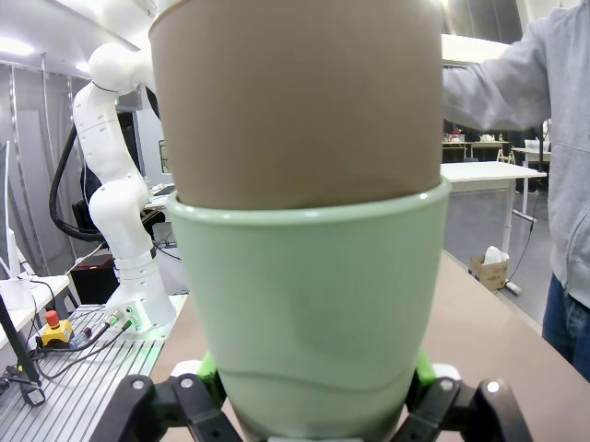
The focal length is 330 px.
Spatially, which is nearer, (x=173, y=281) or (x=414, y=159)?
(x=414, y=159)

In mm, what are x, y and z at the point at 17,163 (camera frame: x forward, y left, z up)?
(2797, 3195, 797)

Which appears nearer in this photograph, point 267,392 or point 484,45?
point 267,392

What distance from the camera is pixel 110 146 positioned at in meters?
0.683

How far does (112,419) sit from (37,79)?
473.6cm

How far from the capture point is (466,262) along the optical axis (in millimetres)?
2704

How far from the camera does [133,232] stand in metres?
0.741

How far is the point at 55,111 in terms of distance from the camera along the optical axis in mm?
3419

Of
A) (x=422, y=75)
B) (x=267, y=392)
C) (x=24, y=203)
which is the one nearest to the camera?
(x=422, y=75)

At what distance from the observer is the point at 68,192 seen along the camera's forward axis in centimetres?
396.0

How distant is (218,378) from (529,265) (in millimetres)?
3167

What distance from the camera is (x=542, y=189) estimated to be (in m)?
4.541

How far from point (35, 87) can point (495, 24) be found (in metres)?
8.183

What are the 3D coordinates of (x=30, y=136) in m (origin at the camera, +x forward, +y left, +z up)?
(2.970, 3.174, 1.158)

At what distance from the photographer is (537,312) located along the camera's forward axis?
177.5cm

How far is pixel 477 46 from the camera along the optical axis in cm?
534.0

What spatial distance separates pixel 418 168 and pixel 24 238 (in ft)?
14.178

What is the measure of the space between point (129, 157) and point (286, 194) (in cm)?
81.8

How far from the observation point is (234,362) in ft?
0.270

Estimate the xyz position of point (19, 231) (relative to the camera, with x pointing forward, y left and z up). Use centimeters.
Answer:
(289.1, 317.2, 0.6)

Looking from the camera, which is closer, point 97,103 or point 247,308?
point 247,308

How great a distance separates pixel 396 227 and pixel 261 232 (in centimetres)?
2.7

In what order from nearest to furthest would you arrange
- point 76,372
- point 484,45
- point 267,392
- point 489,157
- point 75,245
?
point 267,392 < point 76,372 < point 75,245 < point 484,45 < point 489,157
